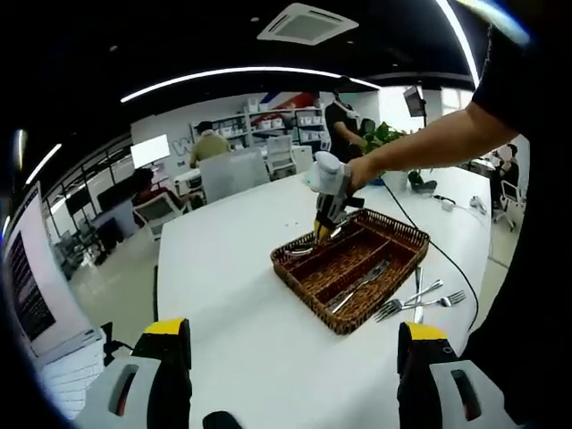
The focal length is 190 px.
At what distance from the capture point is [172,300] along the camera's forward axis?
1.294 ft

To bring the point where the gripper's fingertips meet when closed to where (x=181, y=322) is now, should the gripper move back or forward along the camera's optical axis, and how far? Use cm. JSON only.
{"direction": "back", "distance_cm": 3.4}

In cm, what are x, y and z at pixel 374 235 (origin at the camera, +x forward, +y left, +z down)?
(48.0, -20.8, 0.9)

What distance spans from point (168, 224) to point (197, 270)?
1.891 feet

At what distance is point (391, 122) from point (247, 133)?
14.201 feet

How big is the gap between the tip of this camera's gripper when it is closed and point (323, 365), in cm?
21.0

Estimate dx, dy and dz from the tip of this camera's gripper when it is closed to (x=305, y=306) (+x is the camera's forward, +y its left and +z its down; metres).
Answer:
(0.238, -0.020, 0.099)

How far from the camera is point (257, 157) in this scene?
49.13 inches

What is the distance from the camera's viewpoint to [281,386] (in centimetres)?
22.1

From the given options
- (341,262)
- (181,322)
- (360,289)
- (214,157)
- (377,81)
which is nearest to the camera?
(181,322)

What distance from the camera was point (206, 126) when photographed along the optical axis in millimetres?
1979

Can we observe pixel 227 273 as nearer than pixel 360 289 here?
No

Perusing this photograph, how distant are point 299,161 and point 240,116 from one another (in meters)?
3.04

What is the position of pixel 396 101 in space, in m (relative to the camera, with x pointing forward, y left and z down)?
(4.034, -2.964, -3.897)

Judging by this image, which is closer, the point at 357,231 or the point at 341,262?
the point at 341,262

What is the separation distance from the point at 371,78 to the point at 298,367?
6241 millimetres

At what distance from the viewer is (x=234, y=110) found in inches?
176.48

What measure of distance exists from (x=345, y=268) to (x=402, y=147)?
296 millimetres

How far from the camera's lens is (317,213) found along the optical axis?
0.44m

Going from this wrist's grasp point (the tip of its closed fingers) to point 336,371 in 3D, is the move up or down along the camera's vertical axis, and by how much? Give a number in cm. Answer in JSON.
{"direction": "down", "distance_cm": 16.9}

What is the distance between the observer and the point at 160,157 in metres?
2.22

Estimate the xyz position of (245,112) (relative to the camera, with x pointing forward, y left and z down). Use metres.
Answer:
(4.368, 1.440, -3.362)

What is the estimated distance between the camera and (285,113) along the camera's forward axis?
11.362 feet

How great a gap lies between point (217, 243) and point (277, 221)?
0.773 ft

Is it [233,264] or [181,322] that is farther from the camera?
[233,264]

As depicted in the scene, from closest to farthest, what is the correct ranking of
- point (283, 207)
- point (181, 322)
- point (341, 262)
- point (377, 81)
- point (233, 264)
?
point (181, 322), point (341, 262), point (233, 264), point (283, 207), point (377, 81)

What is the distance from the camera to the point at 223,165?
1.17m
